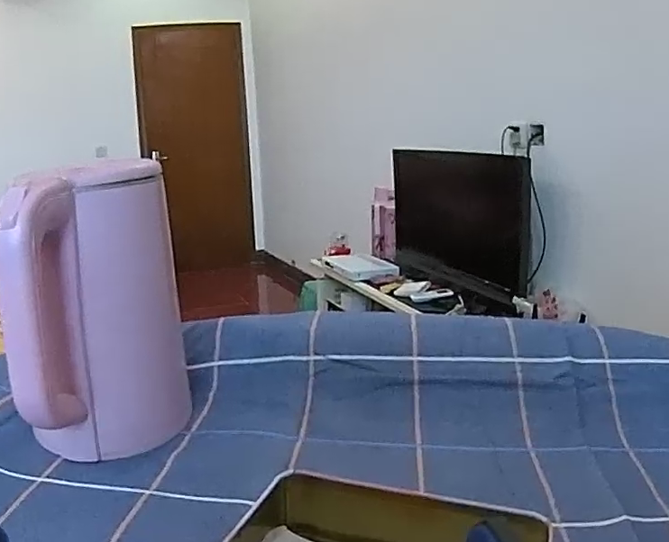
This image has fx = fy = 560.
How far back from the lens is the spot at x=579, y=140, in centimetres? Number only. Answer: 155.8
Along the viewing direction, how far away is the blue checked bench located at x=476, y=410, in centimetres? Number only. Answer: 42.9
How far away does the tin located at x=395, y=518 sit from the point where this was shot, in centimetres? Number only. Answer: 27.2
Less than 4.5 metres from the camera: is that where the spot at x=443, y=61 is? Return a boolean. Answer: true
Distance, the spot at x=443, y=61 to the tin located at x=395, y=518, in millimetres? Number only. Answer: 2138
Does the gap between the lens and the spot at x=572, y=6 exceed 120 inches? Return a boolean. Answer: false
